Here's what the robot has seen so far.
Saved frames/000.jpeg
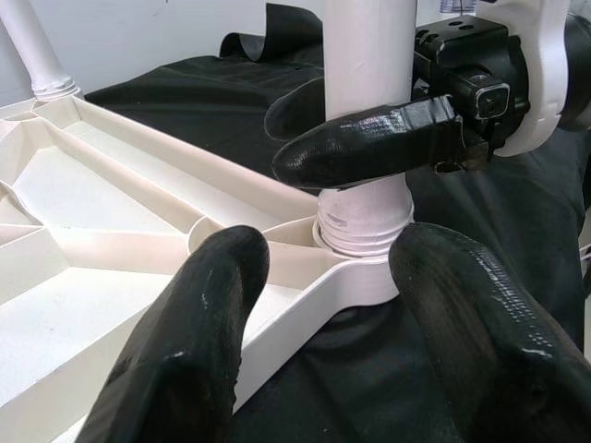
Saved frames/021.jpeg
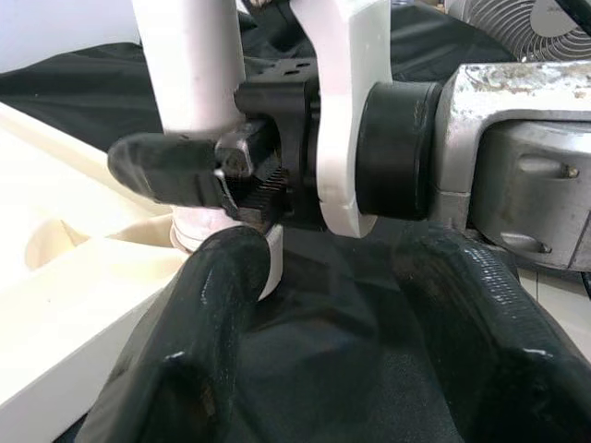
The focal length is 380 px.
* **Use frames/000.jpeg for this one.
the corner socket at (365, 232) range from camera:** 17.1 cm.
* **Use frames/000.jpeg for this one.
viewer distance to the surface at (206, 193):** 27.6 cm.
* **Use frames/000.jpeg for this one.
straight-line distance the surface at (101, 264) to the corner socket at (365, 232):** 15.2 cm.
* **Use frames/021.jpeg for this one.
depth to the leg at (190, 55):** 12.5 cm.
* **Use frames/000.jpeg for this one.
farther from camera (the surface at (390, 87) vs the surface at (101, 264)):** The surface at (101, 264).
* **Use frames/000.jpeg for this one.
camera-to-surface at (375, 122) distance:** 12.1 cm.
